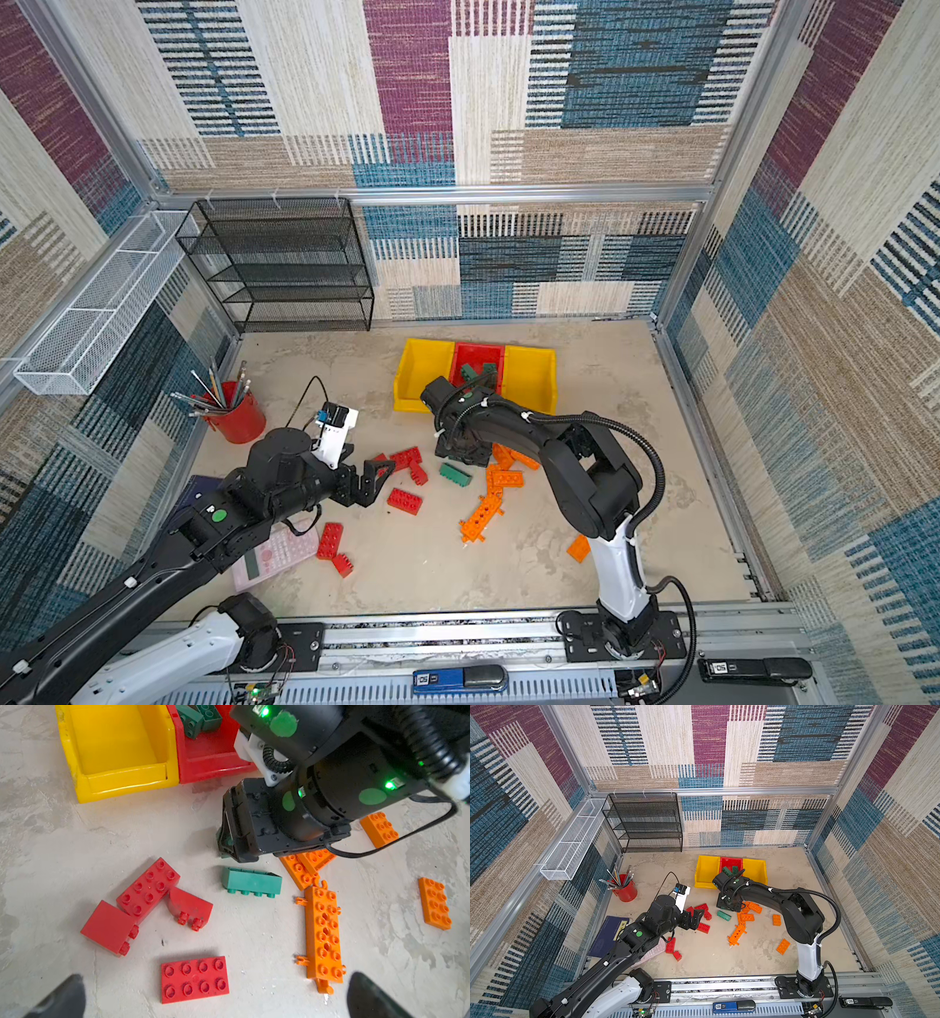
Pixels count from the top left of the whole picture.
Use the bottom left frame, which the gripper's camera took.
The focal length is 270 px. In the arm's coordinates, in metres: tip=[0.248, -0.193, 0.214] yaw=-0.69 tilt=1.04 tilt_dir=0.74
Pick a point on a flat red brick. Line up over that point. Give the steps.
Flat red brick: at (195, 979)
Spot straight below the gripper: (166, 1001)
Error right in the picture ≈ 0.025 m
Error up in the picture ≈ 0.017 m
Picture right, in the arm's axes = (cos(yaw), sin(yaw)) = (cos(-0.69), sin(-0.69)) = (0.771, -0.637)
Picture up, in the arm's axes = (-sin(yaw), cos(yaw)) = (0.637, 0.771)
Move = error right × picture right + error up × picture up = 0.025 × (0.771, -0.637) + 0.017 × (0.637, 0.771) = (0.030, -0.003) m
Goal = tip + move = (0.248, -0.193) + (0.030, -0.003) = (0.278, -0.196) m
Length of the move = √(0.030² + (-0.003)²) = 0.030 m
Lined up before the move (within 0.02 m)? 0.030 ≥ 0.02, so no
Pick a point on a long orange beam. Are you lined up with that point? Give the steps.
Long orange beam: at (324, 935)
Spot straight below the gripper: (166, 1001)
Error right in the picture ≈ 0.170 m
Error up in the picture ≈ 0.059 m
Picture right, in the arm's axes = (cos(yaw), sin(yaw)) = (cos(-0.69), sin(-0.69)) = (0.771, -0.637)
Picture up, in the arm's axes = (-sin(yaw), cos(yaw)) = (0.637, 0.771)
Move = error right × picture right + error up × picture up = 0.170 × (0.771, -0.637) + 0.059 × (0.637, 0.771) = (0.169, -0.063) m
Goal = tip + move = (0.248, -0.193) + (0.169, -0.063) = (0.417, -0.256) m
Length of the move = √(0.169² + (-0.063)²) = 0.180 m
Lined up (within 0.02 m)? 0.180 ≥ 0.02, so no
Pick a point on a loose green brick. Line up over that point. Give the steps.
Loose green brick: at (252, 880)
Spot straight below the gripper: (166, 1001)
Error right in the picture ≈ 0.087 m
Error up in the picture ≈ 0.112 m
Picture right, in the arm's axes = (cos(yaw), sin(yaw)) = (cos(-0.69), sin(-0.69)) = (0.771, -0.637)
Picture up, in the arm's axes = (-sin(yaw), cos(yaw)) = (0.637, 0.771)
Move = error right × picture right + error up × picture up = 0.087 × (0.771, -0.637) + 0.112 × (0.637, 0.771) = (0.138, 0.031) m
Goal = tip + move = (0.248, -0.193) + (0.138, 0.031) = (0.386, -0.162) m
Length of the move = √(0.138² + 0.031²) = 0.141 m
Lined up before the move (within 0.02 m)? 0.141 ≥ 0.02, so no
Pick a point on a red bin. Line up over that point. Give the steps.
Red bin: at (207, 767)
Spot straight below the gripper: (166, 1001)
Error right in the picture ≈ 0.030 m
Error up in the picture ≈ 0.249 m
Picture right, in the arm's axes = (cos(yaw), sin(yaw)) = (cos(-0.69), sin(-0.69)) = (0.771, -0.637)
Picture up, in the arm's axes = (-sin(yaw), cos(yaw)) = (0.637, 0.771)
Move = error right × picture right + error up × picture up = 0.030 × (0.771, -0.637) + 0.249 × (0.637, 0.771) = (0.182, 0.173) m
Goal = tip + move = (0.248, -0.193) + (0.182, 0.173) = (0.430, -0.020) m
Length of the move = √(0.182² + 0.173²) = 0.251 m
Lined up before the move (within 0.02 m)? 0.251 ≥ 0.02, so no
